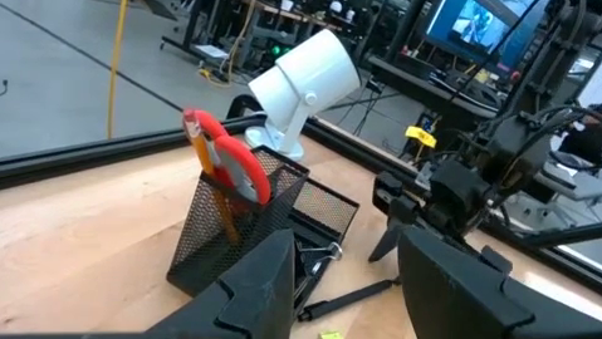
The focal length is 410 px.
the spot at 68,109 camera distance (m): 2.24
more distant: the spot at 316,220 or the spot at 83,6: spot at 83,6
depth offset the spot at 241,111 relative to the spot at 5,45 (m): -1.97
